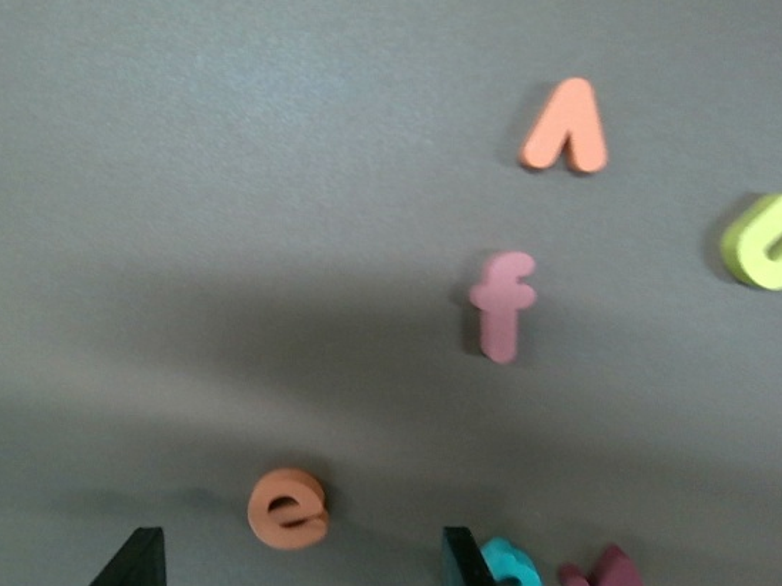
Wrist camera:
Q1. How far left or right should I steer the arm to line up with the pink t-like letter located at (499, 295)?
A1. 5.8 cm right to line up with the pink t-like letter located at (499, 295).

